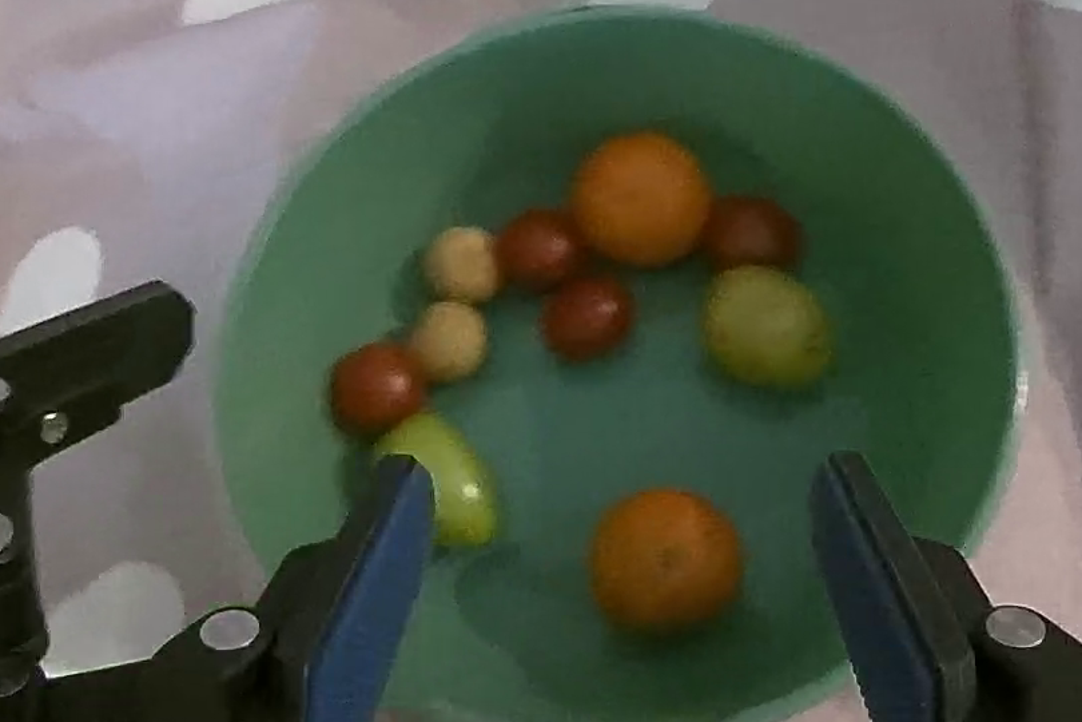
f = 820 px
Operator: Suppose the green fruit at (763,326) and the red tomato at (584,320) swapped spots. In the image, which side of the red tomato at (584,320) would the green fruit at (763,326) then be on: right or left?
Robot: Left
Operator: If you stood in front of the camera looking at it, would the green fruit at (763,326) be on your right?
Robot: No
